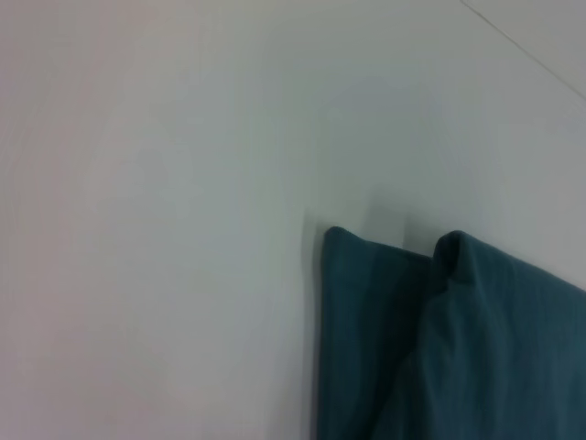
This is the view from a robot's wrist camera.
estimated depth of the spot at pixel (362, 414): 8.3 in
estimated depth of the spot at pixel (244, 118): 8.9 in
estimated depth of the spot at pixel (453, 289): 8.9 in
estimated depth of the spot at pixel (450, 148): 11.7 in
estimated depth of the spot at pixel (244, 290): 8.0 in
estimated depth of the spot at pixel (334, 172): 9.6 in
